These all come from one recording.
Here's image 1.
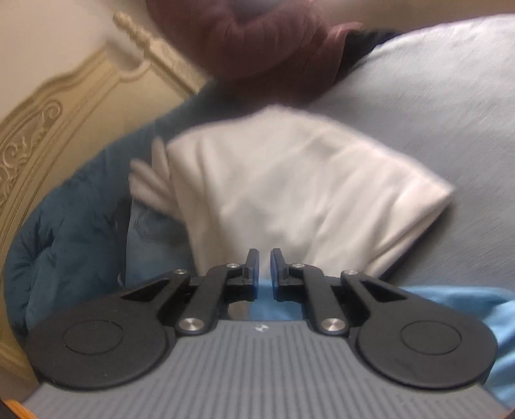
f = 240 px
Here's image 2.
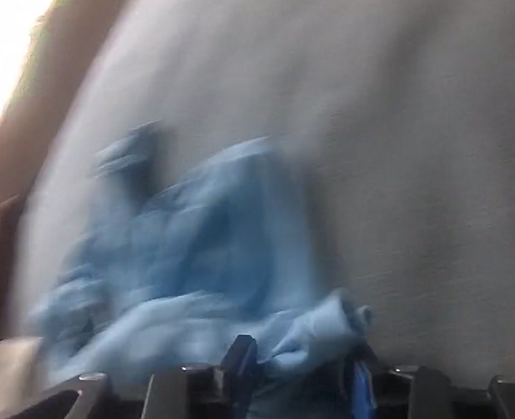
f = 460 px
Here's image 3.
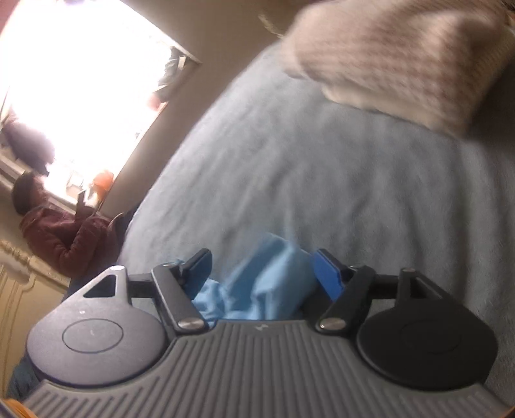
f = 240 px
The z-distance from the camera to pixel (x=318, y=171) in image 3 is 27.8 centimetres.
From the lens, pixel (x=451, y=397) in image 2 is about 7.9 centimetres away.
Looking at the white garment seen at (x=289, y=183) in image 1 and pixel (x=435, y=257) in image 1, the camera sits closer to pixel (x=435, y=257) in image 1.
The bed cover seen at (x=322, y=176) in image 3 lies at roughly 26.9 centimetres from the camera.
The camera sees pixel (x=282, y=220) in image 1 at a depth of 22.8 centimetres.
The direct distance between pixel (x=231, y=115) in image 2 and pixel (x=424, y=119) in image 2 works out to 16.9 centimetres.
